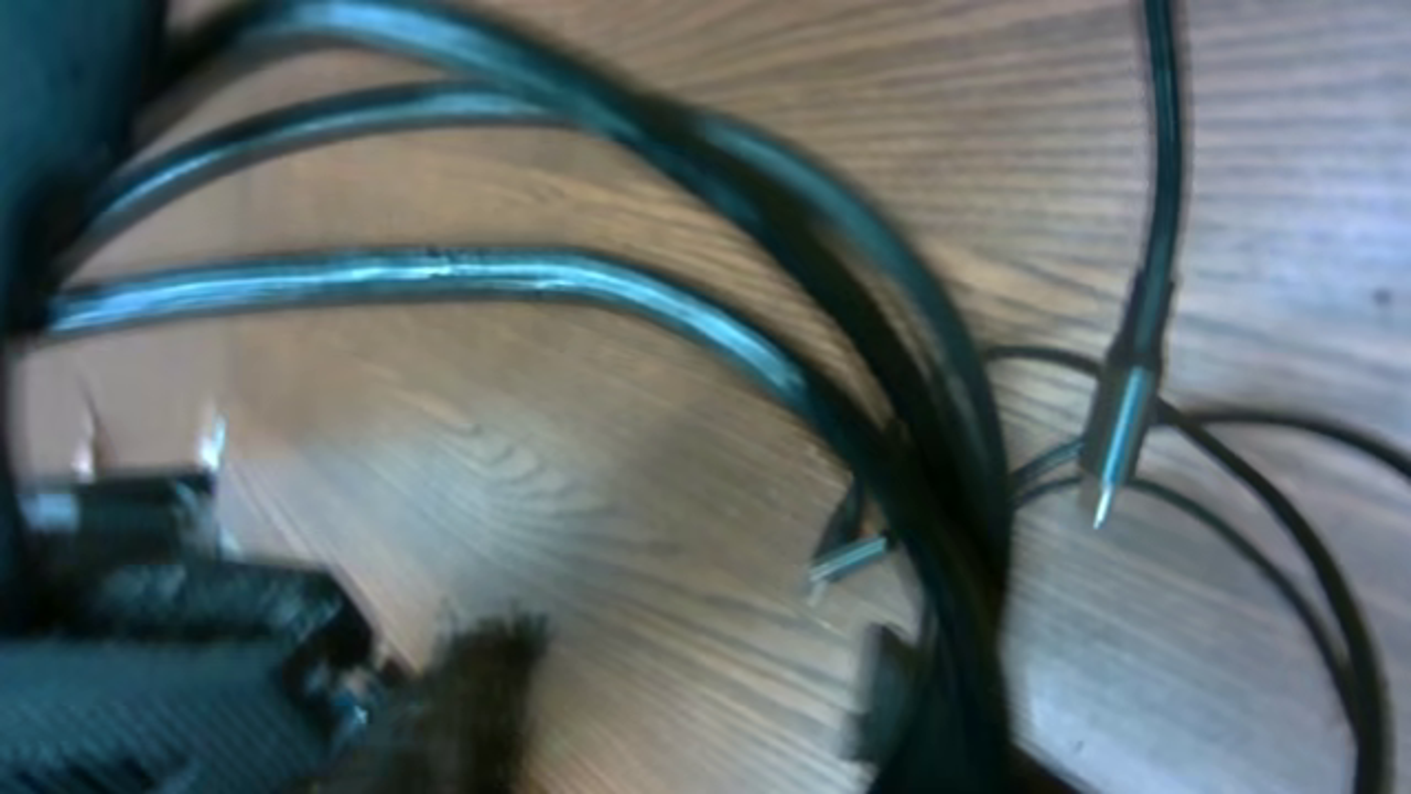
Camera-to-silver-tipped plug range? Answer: Along the camera's viewing axis, the silver-tipped plug is 8.9 inches out.
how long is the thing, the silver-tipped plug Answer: The real-world length of the silver-tipped plug comes to approximately 1.9 inches.
